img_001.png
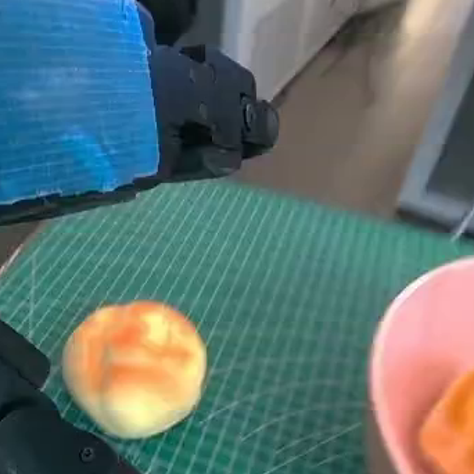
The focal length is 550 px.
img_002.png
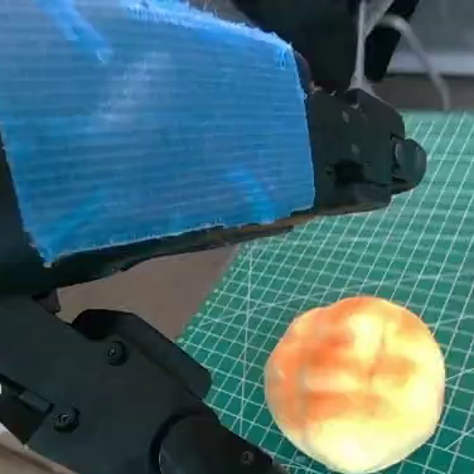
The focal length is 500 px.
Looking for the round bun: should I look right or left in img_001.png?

left

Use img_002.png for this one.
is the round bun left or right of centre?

right

